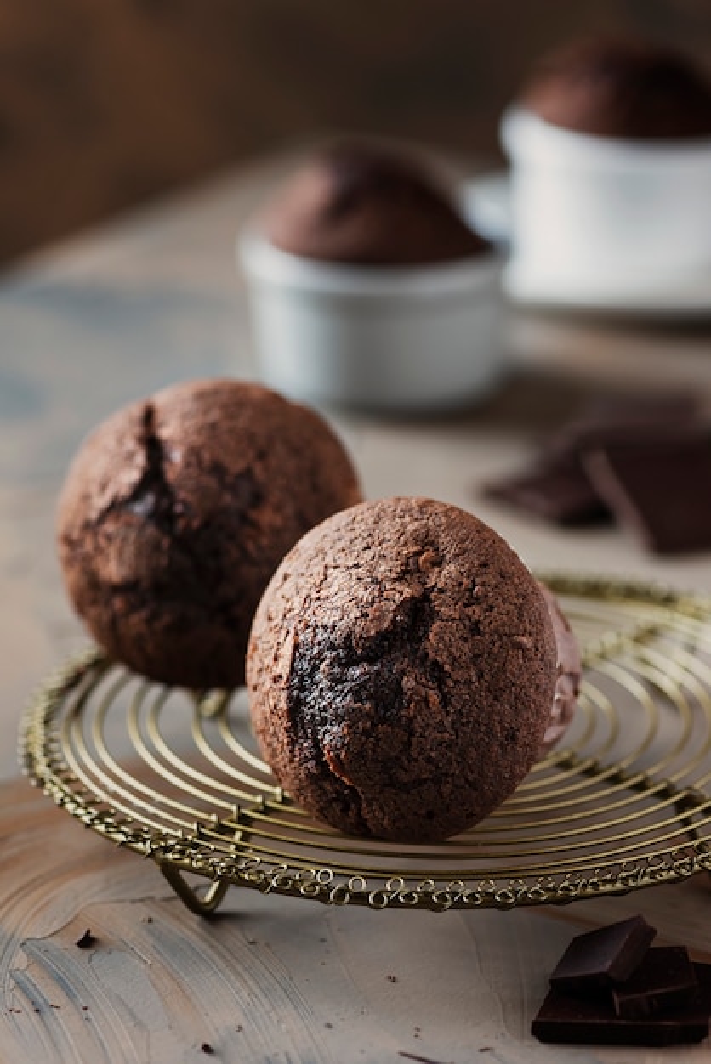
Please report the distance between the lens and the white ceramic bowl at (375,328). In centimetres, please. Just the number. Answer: 79.8
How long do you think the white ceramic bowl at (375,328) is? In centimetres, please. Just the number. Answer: 8.2
